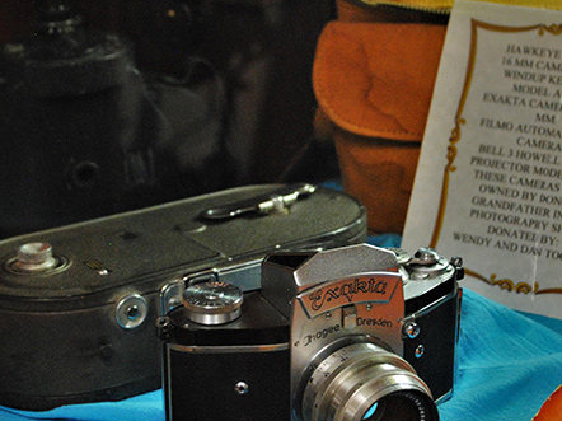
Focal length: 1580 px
distance from camera to the black movie camera at (117,286) = 738 mm
the camera lens at (370,410) distance from lens = 685 mm
the point at (493,28) vs the point at (151,271) depth delta = 115 mm
the point at (331,68) distance from lens = 914 mm
the small white card at (551,157) z-depth = 846 mm
the point at (239,224) depth from viewpoint = 809 mm
